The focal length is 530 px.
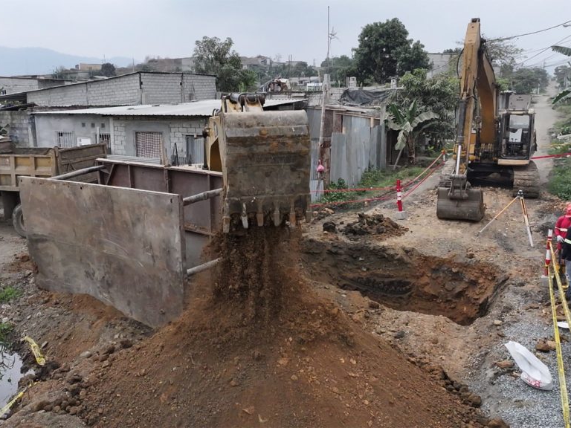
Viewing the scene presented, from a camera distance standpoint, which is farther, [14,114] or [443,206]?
[14,114]

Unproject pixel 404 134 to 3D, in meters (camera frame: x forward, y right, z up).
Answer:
(22.46, 4.94, 3.32)

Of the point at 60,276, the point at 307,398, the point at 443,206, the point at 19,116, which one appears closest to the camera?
the point at 307,398

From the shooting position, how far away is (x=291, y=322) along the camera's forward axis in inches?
248

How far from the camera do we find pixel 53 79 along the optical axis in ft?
115

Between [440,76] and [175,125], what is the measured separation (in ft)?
46.4

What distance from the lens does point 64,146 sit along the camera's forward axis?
2074 centimetres

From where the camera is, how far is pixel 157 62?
69.8 meters

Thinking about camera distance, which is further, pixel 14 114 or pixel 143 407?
pixel 14 114

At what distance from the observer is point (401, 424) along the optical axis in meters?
5.35

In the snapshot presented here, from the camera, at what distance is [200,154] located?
54.3 feet

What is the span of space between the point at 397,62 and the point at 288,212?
37038 mm

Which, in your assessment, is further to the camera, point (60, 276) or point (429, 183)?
point (429, 183)

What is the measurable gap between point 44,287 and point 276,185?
538 cm

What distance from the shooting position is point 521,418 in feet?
17.9

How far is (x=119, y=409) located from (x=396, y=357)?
10.7ft

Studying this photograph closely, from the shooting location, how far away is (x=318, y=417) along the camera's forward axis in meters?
5.23

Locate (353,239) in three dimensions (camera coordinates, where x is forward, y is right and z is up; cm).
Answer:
(1156, 145, -55)

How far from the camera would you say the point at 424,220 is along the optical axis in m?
13.1

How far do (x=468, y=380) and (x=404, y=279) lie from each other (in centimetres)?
403

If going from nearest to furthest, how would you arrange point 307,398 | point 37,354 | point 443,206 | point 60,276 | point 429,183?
point 307,398
point 37,354
point 60,276
point 443,206
point 429,183

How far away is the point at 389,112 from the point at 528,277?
51.5 ft

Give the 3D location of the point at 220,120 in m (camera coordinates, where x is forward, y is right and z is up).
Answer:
(5.88, -0.72, 1.04)
